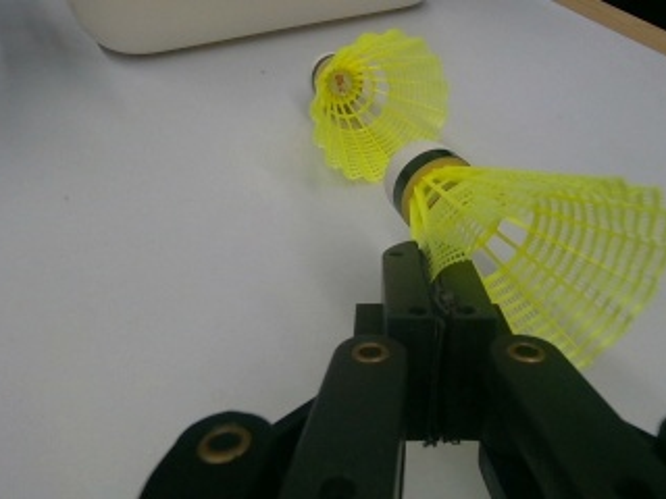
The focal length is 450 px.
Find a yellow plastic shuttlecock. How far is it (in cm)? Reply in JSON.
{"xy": [377, 109], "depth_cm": 21.9}
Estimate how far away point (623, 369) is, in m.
0.158
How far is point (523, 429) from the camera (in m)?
0.060
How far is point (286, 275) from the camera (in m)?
0.174
